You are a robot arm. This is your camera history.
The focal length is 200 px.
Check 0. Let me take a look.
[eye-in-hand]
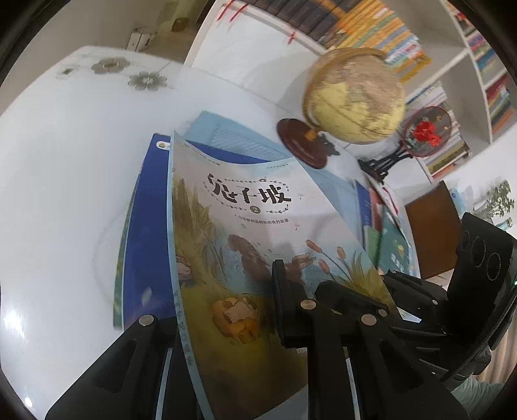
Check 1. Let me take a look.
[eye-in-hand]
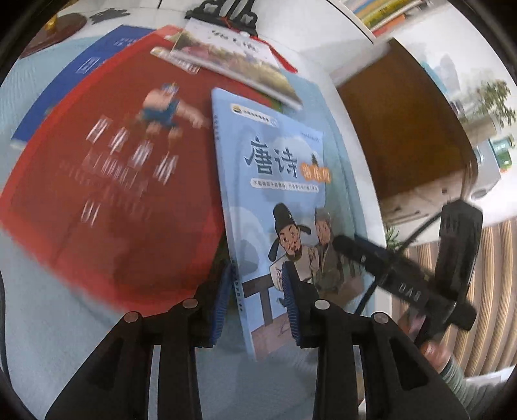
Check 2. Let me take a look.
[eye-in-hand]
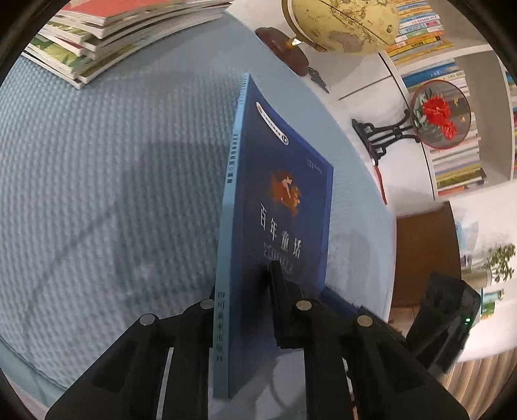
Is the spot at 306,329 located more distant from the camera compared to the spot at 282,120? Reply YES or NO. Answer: NO.
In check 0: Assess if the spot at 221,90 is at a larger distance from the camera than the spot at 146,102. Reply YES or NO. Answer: YES.
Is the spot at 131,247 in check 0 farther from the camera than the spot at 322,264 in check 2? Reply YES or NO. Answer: NO.
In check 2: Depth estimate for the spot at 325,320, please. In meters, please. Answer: 0.070 m.
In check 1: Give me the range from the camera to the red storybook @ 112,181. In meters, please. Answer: 0.096 m.
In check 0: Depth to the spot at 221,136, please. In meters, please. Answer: 0.273 m.
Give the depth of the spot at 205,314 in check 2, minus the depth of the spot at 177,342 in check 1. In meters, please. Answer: 0.023 m.
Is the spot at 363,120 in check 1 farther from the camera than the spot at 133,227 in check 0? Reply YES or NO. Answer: YES.
